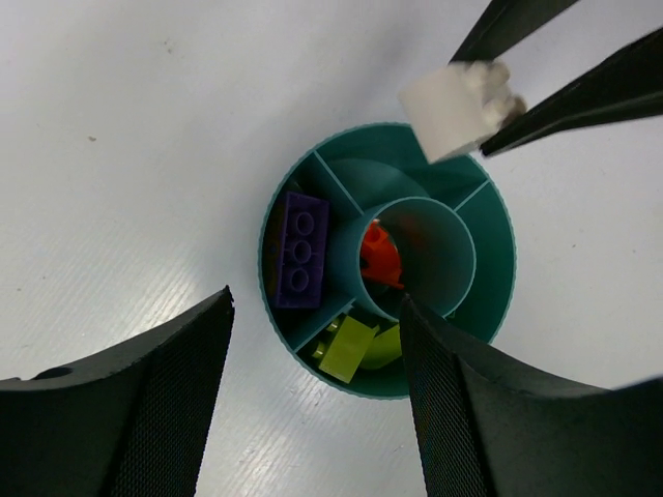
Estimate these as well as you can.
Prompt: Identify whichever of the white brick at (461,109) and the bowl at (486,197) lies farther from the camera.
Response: the bowl

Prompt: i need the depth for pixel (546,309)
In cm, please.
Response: ~35 cm

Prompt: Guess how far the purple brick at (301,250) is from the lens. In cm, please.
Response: ~23 cm

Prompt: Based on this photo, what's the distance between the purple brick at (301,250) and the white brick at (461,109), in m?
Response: ~0.12 m

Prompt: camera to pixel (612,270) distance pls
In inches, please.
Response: ~14 in

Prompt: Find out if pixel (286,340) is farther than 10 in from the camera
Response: no

